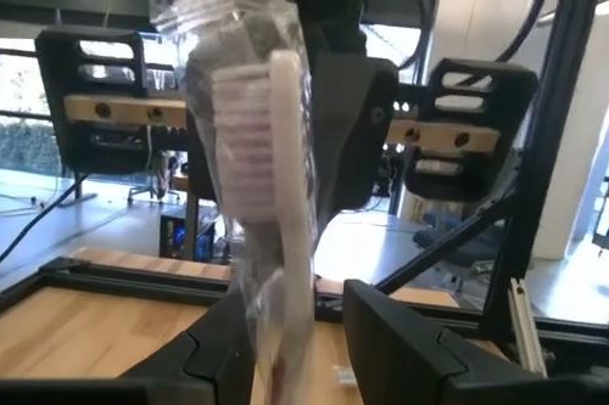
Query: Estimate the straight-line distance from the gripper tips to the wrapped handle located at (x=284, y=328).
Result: About 28 millimeters.
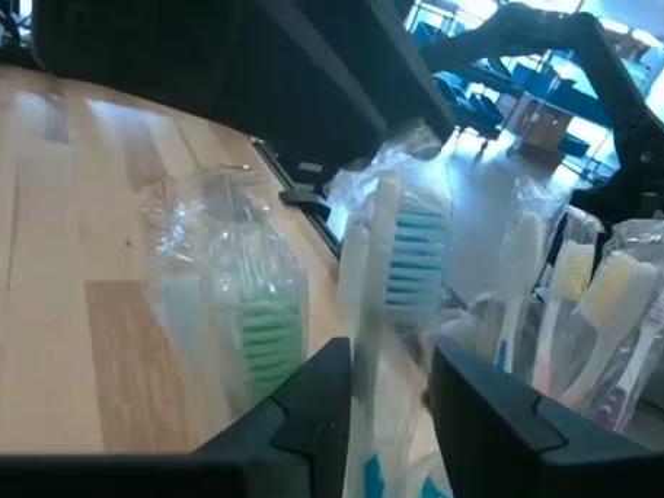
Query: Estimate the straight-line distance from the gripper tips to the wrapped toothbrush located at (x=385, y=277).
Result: About 19 millimeters.
